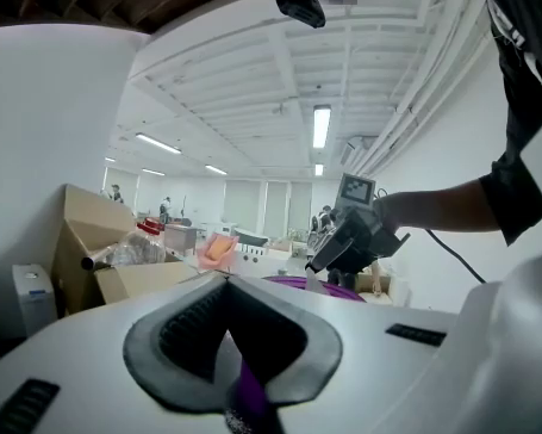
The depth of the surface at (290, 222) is 17.3 ft.
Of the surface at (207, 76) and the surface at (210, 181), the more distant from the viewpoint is the surface at (210, 181).
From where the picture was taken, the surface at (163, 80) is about 5.0 ft away.
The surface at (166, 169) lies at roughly 14.3 ft from the camera.
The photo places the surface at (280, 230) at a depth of 17.3 ft.
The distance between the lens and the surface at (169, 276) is 2.3 ft.
